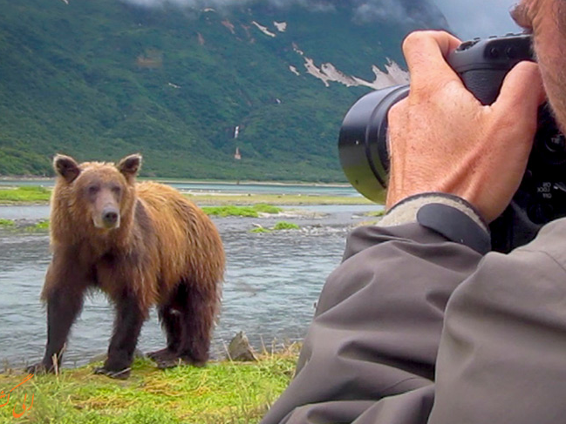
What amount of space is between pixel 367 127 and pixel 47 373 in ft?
13.3

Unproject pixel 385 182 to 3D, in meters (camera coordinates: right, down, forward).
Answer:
(0.21, -0.06, 1.62)

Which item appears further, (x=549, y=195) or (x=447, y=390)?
(x=549, y=195)

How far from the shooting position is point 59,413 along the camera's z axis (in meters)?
3.94

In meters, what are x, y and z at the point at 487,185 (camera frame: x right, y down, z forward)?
(0.32, -0.04, 1.22)

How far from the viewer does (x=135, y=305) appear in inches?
230

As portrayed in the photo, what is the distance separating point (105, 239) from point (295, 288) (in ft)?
13.7

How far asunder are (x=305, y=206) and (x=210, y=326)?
27.0 metres

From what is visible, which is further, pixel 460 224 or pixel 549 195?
pixel 549 195

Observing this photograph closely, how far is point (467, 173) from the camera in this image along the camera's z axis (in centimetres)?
121

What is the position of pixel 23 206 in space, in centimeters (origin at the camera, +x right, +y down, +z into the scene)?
(-805, -16, 2481)

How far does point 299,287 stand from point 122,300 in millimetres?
4210

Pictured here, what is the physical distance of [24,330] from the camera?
703 centimetres

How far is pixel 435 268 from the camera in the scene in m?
1.00

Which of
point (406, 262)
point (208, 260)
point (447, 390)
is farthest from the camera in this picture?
point (208, 260)

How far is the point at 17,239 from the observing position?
1401cm

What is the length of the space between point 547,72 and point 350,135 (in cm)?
73

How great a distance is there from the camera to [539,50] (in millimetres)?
1032

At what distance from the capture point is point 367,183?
167cm

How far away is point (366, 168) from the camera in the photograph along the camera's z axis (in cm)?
165

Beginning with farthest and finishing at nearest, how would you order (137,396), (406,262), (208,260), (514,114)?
1. (208,260)
2. (137,396)
3. (514,114)
4. (406,262)

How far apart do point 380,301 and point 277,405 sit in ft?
0.62
